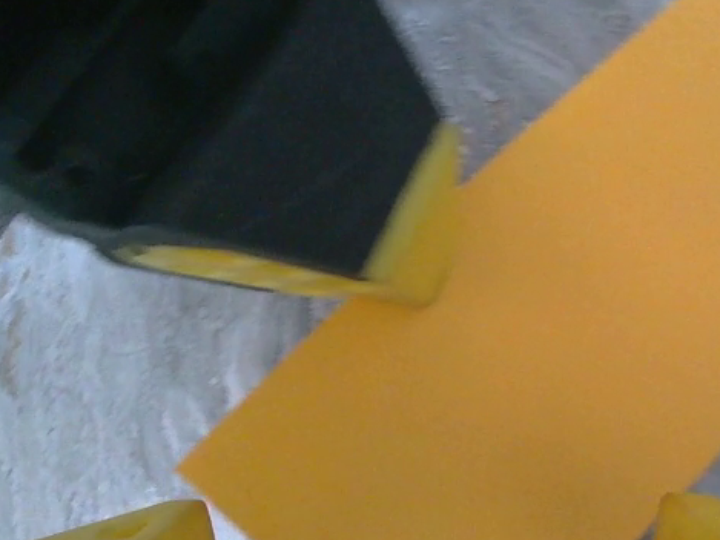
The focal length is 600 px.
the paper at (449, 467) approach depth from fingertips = 1.3 inches
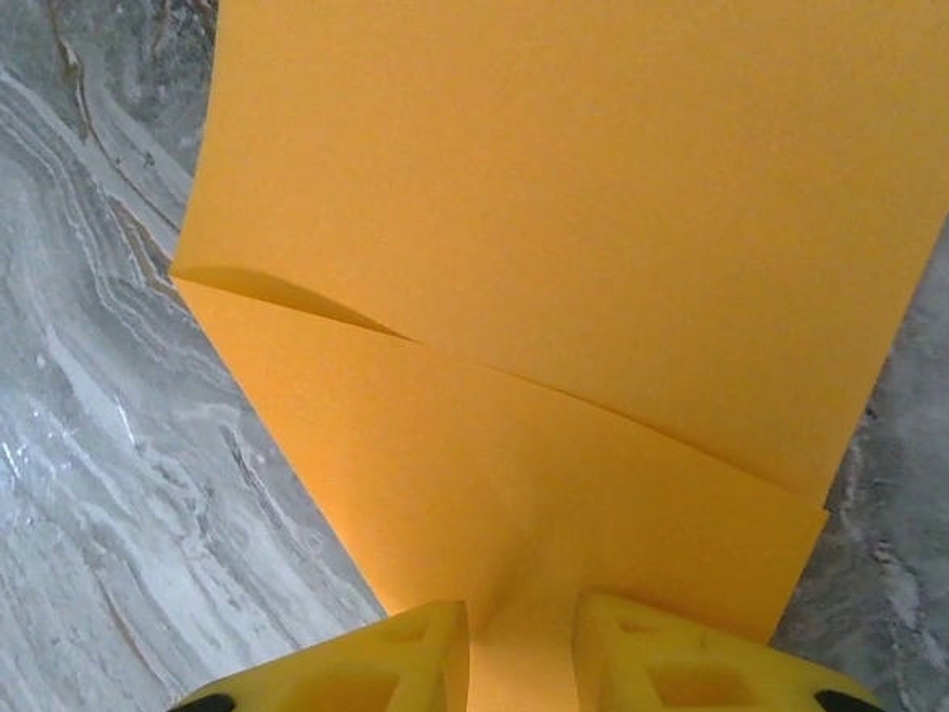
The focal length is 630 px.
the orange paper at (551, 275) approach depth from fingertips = 0.5 inches
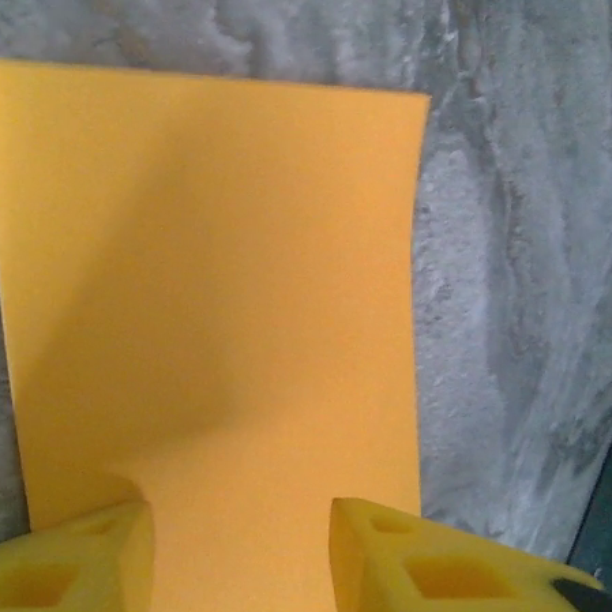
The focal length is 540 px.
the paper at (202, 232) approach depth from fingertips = 0.4 inches
